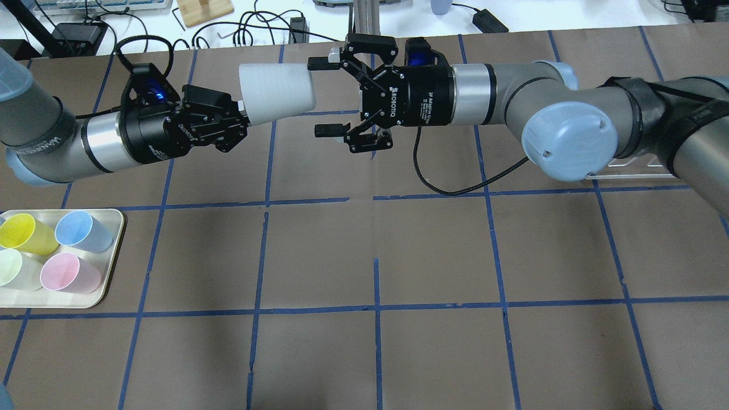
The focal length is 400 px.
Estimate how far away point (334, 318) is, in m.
0.778
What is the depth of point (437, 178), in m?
0.899
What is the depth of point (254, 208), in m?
0.893
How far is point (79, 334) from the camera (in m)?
0.795
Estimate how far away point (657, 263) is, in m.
0.797
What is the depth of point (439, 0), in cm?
115.9
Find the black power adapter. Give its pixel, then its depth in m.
(487, 23), 1.153 m
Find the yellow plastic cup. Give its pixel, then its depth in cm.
(20, 231), 84.1 cm
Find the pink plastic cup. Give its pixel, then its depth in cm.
(62, 271), 81.3 cm
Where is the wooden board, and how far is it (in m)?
(193, 12), 1.262 m
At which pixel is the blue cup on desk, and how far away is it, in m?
(439, 7), 1.187 m
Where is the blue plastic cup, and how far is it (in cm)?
(78, 228), 84.9 cm
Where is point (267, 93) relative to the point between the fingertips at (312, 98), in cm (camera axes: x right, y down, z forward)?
-5.1, 0.0, -2.2
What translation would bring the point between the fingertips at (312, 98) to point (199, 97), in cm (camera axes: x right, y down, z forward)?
-13.9, 0.0, -0.9
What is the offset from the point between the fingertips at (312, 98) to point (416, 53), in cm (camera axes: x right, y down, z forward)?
13.4, -7.0, 3.3
